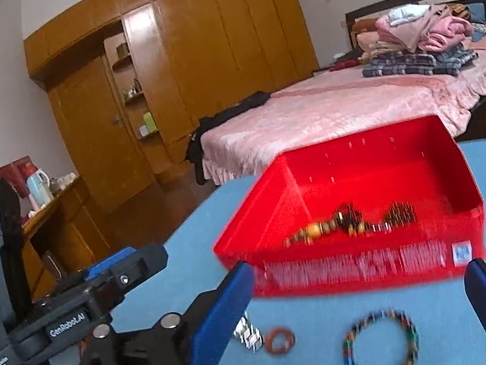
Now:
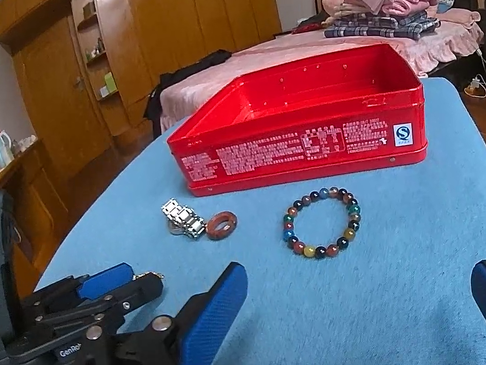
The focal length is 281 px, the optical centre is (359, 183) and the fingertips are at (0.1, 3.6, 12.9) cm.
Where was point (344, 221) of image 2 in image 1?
[403, 349]
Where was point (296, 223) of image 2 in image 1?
[355, 348]
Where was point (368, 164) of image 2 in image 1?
[425, 278]
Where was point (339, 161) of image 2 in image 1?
[396, 278]
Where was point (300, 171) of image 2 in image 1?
[356, 285]
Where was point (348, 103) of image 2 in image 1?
[405, 231]
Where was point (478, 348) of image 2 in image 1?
out of view
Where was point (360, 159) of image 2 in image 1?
[418, 275]
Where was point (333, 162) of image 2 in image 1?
[390, 279]
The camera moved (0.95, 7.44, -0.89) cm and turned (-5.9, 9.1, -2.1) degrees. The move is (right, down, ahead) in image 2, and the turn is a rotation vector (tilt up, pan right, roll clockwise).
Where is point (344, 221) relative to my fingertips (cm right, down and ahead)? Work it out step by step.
In image 1: (403, 349)
Lens distortion: too large to triangulate
Depth by eye ≈ 20.1 cm
Right of the camera = (x - centre x) × depth / focal length = (344 - 359) × 20.1 / 281 = -1.1 cm
Down from the camera = (y - centre y) × depth / focal length = (221 - 183) × 20.1 / 281 = 2.7 cm
Offset = (right, down, depth) - fingertips = (-1.1, 2.7, 20.1) - (0.1, 3.6, 12.9) = (-1.2, -0.9, 7.2) cm
Between the fingers? no
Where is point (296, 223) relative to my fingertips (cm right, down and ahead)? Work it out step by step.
In image 1: (355, 348)
Lens distortion: too large to triangulate
Depth by eye ≈ 20.6 cm
Right of the camera = (x - centre x) × depth / focal length = (296 - 359) × 20.6 / 281 = -4.6 cm
Down from the camera = (y - centre y) × depth / focal length = (223 - 183) × 20.6 / 281 = 2.9 cm
Offset = (right, down, depth) - fingertips = (-4.6, 2.9, 20.6) - (0.1, 3.6, 12.9) = (-4.7, -0.7, 7.7) cm
Between the fingers? no
